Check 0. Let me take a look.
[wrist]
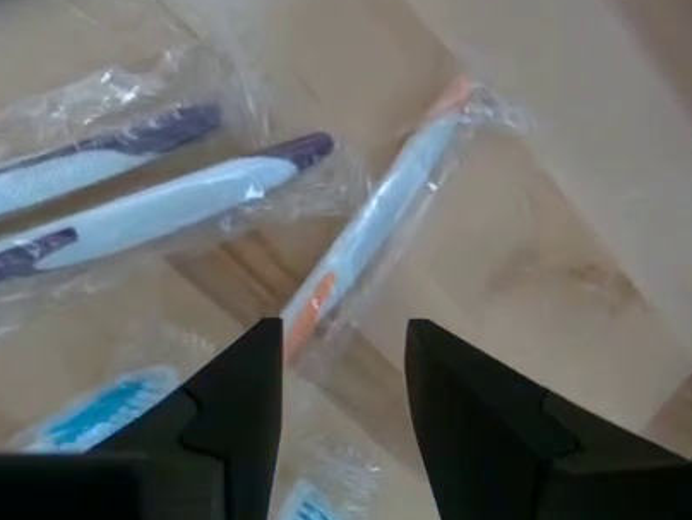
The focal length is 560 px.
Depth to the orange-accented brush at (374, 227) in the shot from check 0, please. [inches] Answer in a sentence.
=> The camera is 5.6 inches from the orange-accented brush at (374, 227) in the shot from check 0.
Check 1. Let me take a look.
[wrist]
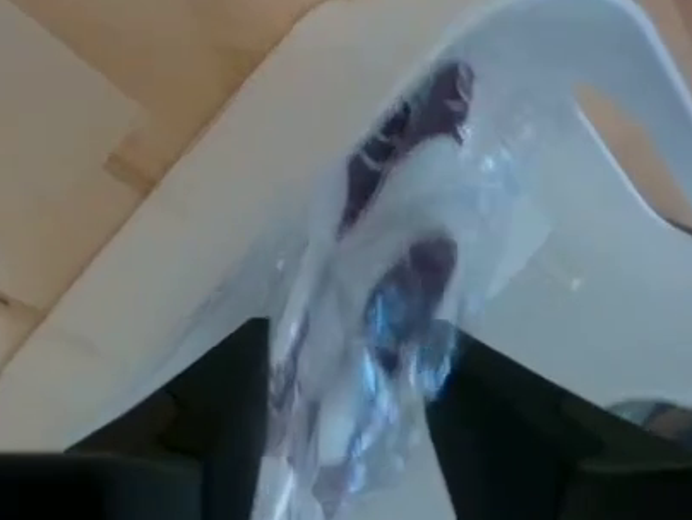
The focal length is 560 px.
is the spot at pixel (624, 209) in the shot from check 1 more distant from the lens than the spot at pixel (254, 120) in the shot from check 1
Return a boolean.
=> True
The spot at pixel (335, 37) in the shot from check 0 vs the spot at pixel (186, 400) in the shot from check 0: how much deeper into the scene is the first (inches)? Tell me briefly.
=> 2.5 inches.
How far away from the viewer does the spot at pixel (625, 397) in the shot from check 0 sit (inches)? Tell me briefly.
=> Looks like 7.3 inches.
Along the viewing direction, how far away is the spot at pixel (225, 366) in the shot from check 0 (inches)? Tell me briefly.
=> 3.2 inches from the camera.
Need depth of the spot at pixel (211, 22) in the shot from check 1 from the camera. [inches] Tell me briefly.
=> Around 5.4 inches.
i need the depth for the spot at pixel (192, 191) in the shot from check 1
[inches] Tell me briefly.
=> About 5.6 inches.
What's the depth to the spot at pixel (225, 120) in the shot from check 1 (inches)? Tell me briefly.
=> Roughly 5.8 inches from the viewpoint.
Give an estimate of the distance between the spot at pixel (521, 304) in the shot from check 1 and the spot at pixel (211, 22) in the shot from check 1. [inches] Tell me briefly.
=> About 5.8 inches, straight-line.
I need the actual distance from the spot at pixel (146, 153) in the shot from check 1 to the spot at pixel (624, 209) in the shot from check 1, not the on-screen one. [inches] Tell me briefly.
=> About 6.2 inches, straight-line.
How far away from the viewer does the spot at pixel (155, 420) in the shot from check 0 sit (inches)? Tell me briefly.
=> Looks like 2.5 inches.
